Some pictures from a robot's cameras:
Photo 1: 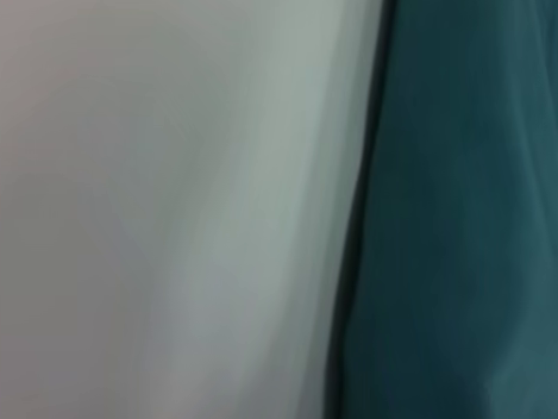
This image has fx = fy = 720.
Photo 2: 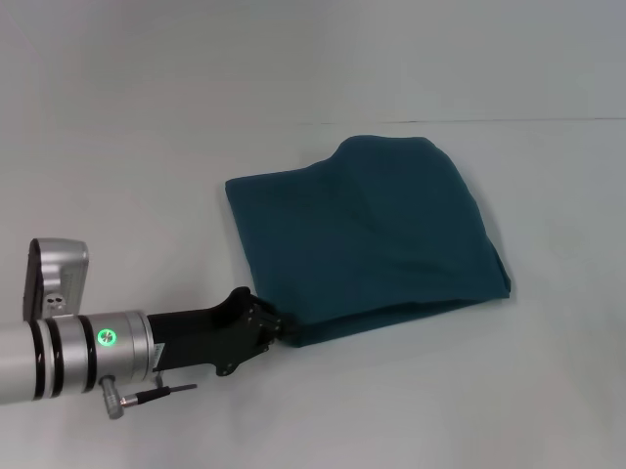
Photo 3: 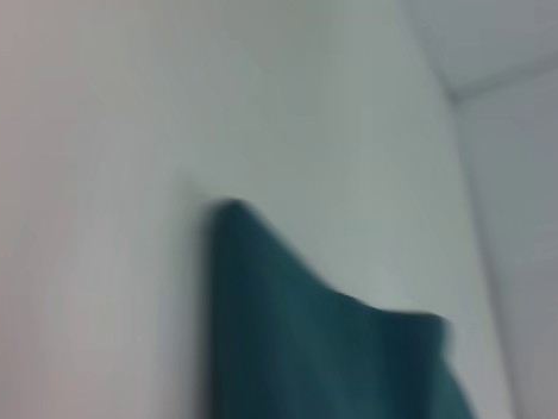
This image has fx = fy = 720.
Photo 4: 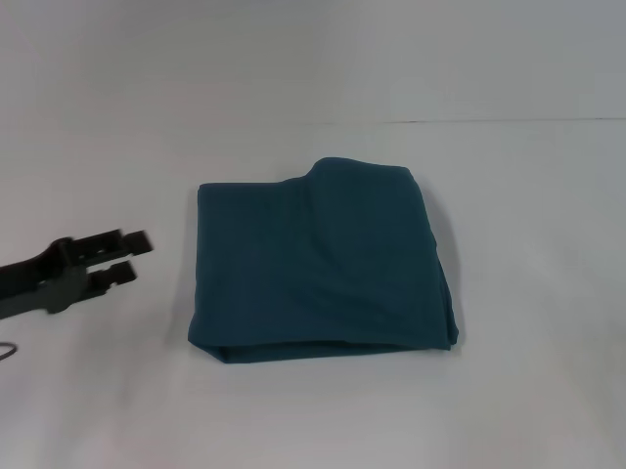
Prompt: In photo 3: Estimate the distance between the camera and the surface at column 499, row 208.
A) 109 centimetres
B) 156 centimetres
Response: A

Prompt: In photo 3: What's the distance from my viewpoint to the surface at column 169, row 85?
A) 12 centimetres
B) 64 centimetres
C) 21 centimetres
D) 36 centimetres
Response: D

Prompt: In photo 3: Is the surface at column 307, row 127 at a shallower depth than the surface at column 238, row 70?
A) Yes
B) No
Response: B

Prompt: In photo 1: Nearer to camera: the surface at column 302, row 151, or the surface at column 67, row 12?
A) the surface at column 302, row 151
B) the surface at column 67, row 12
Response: B

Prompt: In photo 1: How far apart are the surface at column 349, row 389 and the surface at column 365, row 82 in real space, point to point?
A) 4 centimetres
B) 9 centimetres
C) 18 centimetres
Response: B

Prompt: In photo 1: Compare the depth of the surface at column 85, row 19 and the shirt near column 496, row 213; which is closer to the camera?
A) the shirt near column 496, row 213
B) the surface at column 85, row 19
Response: B

